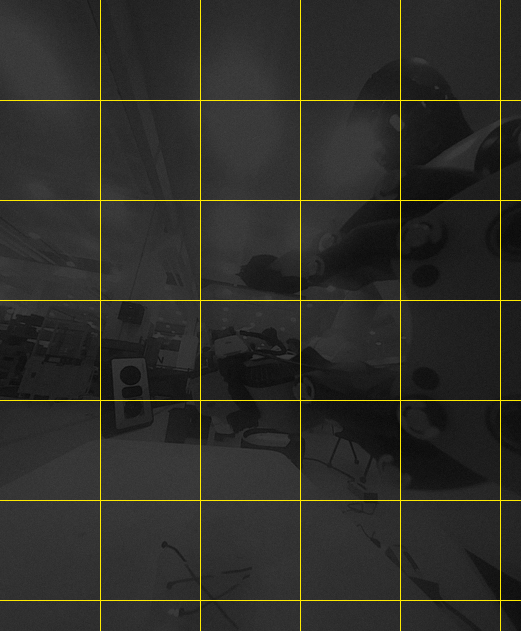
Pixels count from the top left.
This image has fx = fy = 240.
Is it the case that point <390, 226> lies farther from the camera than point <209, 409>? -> No.
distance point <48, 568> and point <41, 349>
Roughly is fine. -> ~542 cm.
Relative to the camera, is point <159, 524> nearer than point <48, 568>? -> No.
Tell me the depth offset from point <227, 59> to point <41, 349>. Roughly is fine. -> ~106 cm.
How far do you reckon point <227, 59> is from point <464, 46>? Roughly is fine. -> ~280 cm.
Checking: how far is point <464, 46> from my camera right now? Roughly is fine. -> ~288 cm.
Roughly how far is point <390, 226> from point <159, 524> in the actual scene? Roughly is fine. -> ~47 cm.
